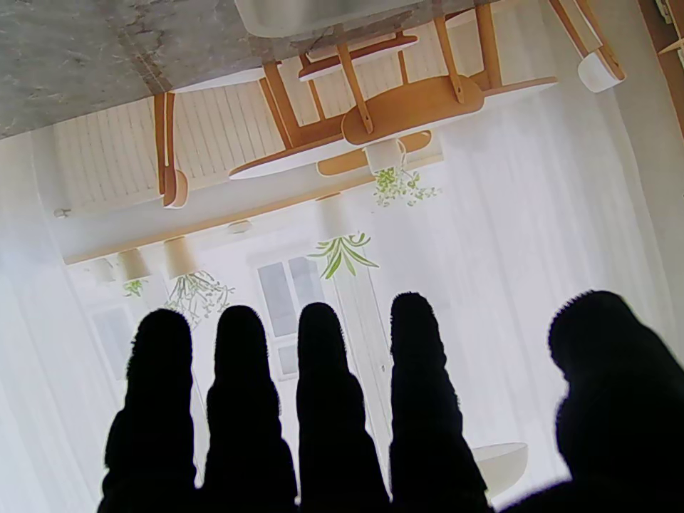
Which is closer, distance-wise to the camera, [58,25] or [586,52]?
[58,25]

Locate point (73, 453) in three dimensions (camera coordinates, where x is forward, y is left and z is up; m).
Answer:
(0.502, 0.346, -0.254)

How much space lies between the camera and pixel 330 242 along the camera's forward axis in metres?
0.49

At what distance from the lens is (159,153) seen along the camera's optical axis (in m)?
0.48

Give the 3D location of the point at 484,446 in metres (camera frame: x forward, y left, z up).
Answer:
(0.473, -0.176, -0.234)

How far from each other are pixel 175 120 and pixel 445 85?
339mm

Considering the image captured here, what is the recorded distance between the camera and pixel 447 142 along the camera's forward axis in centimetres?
47.9

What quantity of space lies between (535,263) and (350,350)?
25.1 cm

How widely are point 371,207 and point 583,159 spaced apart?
0.27 meters

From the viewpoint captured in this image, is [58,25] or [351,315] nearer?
[58,25]

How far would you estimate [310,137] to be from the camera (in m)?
0.50

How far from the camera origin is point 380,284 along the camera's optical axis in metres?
0.48

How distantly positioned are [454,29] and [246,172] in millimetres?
318

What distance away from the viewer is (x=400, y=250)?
19.03 inches

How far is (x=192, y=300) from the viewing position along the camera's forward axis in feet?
1.67

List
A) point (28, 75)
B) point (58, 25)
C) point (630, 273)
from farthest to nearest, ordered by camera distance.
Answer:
point (630, 273)
point (28, 75)
point (58, 25)

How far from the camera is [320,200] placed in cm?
49.8

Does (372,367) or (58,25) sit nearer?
(58,25)

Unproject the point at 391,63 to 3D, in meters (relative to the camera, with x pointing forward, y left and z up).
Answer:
(0.493, -0.063, 0.244)

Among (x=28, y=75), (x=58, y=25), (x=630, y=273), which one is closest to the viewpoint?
(x=58, y=25)

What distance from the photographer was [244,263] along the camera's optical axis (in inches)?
20.06

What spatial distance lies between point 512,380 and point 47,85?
58.7cm

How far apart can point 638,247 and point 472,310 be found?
0.707ft
